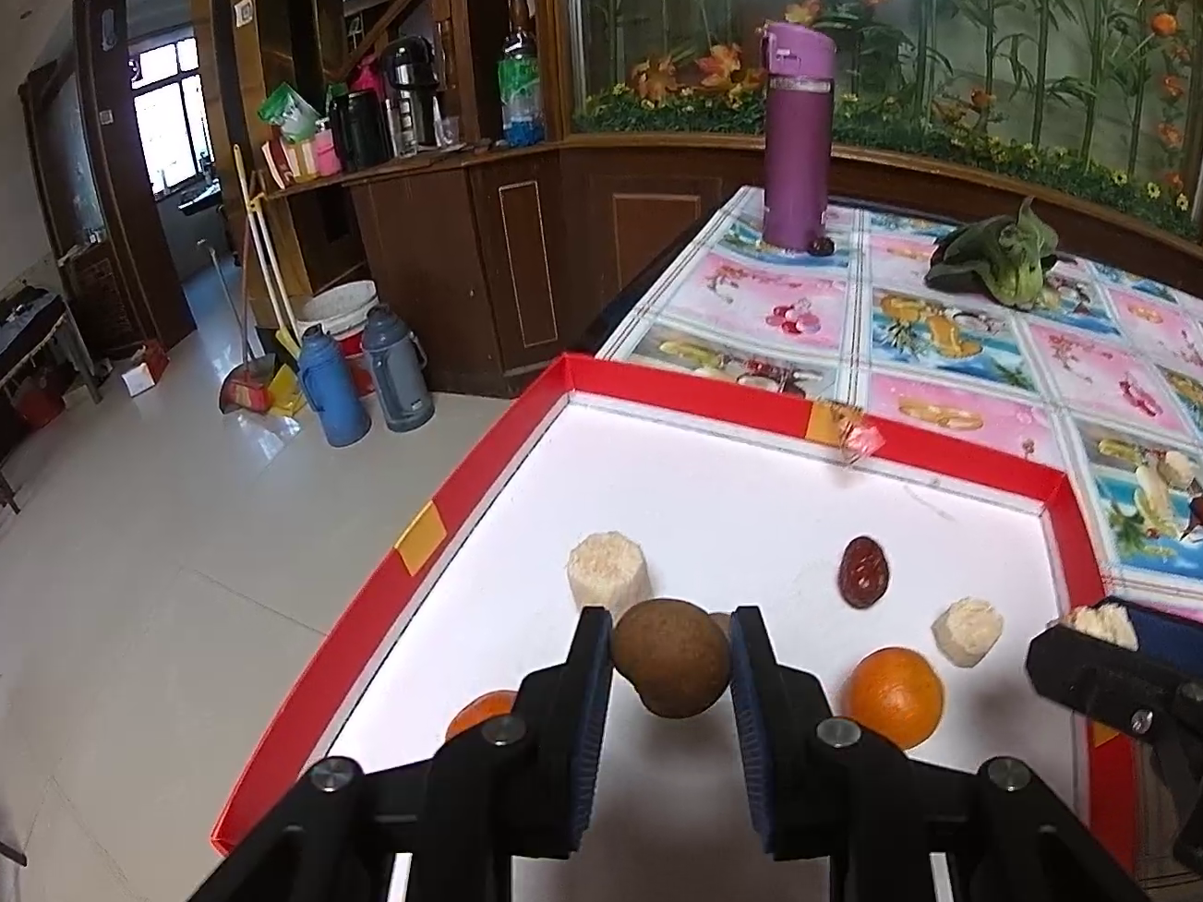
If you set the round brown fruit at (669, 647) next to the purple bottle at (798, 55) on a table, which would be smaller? round brown fruit
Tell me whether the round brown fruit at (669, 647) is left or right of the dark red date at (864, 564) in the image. left
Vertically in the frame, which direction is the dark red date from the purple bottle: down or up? down
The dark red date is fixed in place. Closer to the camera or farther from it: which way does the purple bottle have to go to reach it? closer
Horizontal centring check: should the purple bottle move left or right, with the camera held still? left
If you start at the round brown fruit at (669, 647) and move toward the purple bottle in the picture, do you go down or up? up
